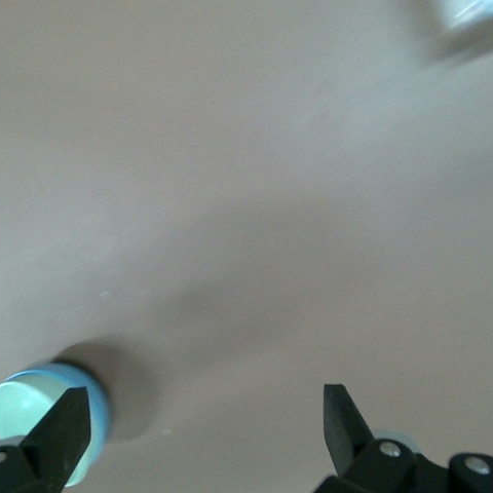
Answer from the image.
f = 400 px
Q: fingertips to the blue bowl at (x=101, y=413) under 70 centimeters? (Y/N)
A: Y
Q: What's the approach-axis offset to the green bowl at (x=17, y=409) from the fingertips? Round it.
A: Around 0.26 meters
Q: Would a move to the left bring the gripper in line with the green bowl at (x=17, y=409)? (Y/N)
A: Y
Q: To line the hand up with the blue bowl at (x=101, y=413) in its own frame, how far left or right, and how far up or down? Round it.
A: Left 0.14 meters and down 0.16 meters
